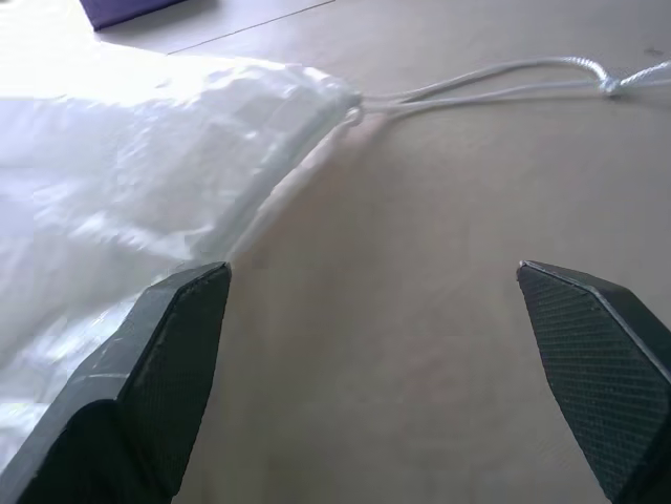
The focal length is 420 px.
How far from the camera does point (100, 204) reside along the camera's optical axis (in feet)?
0.395

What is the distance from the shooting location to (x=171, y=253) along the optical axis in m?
0.113

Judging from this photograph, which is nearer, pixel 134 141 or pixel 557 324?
pixel 557 324

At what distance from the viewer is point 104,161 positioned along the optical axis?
0.131 m

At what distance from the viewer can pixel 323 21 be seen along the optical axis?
0.282 meters

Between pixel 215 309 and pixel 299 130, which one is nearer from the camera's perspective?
pixel 215 309

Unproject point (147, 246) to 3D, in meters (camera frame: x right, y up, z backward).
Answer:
(-0.052, 0.002, -0.112)

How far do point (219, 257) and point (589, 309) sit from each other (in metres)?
0.095

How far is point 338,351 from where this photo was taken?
114 mm

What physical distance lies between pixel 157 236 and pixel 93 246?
1.6 centimetres

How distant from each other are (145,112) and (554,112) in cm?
15.6

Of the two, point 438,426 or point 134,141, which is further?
point 134,141

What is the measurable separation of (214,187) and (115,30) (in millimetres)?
318

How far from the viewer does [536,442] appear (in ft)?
0.294

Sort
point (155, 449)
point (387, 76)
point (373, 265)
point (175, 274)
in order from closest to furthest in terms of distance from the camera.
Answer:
point (155, 449) → point (175, 274) → point (373, 265) → point (387, 76)

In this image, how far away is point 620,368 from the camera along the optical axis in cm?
6.5

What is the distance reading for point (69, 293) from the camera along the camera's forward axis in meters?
0.104

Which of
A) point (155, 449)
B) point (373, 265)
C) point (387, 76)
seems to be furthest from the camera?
point (387, 76)

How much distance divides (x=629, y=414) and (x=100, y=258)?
0.390 feet

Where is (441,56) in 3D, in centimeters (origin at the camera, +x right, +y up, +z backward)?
(5.5, 10.2, -21.3)

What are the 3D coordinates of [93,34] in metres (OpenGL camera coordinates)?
(-0.213, 0.192, -0.357)

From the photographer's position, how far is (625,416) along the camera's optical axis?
6.4 centimetres
